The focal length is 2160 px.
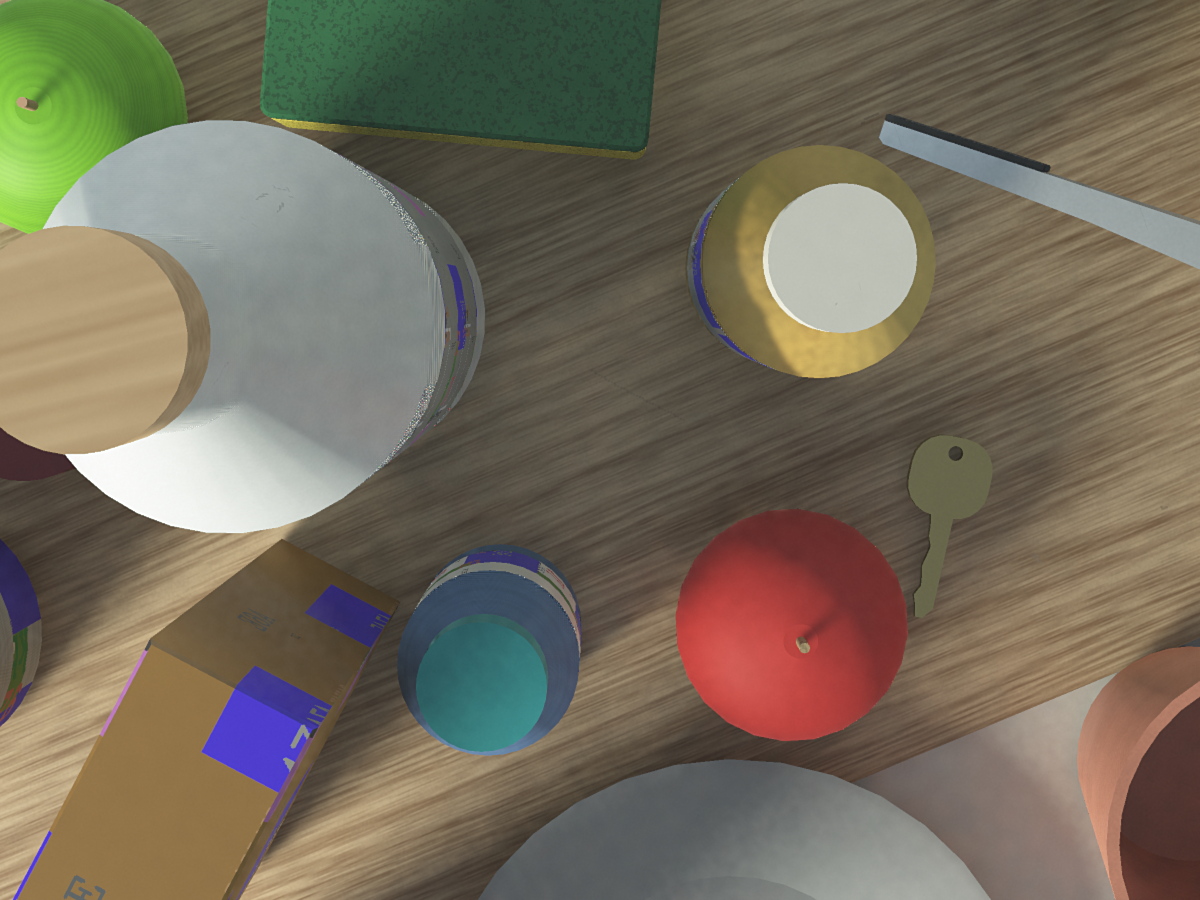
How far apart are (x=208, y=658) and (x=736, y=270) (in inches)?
5.47

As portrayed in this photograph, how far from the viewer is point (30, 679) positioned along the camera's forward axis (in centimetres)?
58.0

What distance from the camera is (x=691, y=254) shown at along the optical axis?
1.789ft

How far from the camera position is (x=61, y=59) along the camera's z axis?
0.523 metres

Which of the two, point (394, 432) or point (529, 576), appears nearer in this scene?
point (394, 432)

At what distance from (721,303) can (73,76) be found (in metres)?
0.172

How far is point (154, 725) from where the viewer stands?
1.362ft

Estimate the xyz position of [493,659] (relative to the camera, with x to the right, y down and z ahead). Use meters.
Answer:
(-0.024, 0.048, 0.494)

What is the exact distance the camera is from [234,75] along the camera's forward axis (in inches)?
22.76

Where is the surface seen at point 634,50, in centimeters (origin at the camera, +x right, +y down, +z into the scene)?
(0.9, -10.0, 54.2)

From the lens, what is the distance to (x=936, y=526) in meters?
0.584

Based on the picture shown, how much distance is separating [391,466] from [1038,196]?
8.22 inches

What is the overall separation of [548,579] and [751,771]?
0.078 meters

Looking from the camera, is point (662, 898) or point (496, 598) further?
point (662, 898)

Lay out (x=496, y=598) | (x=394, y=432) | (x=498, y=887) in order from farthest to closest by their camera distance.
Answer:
(x=498, y=887), (x=496, y=598), (x=394, y=432)

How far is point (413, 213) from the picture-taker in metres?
0.449

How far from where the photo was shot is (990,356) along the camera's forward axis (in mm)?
584
